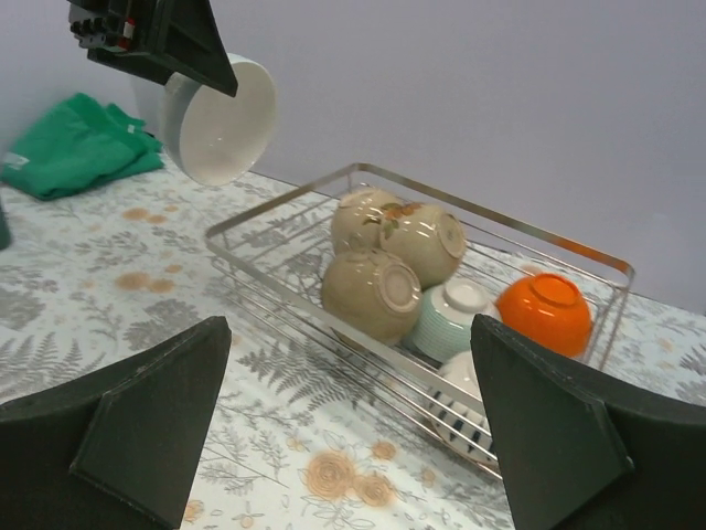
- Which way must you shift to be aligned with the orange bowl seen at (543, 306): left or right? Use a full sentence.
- Measured against the claw, the orange bowl seen at (543, 306) lies right.
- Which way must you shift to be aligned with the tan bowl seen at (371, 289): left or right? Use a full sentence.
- Measured against the claw, the tan bowl seen at (371, 289) lies right.
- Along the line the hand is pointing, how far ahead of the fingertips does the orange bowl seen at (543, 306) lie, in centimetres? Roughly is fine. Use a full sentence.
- Along the tool axis, the orange bowl seen at (543, 306) sits beyond the tool tip by 20 cm.
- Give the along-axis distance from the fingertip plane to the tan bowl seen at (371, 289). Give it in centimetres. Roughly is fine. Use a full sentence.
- Along the gripper's pointing direction, the tan bowl seen at (371, 289) lies ahead of the fingertips by 17 cm.
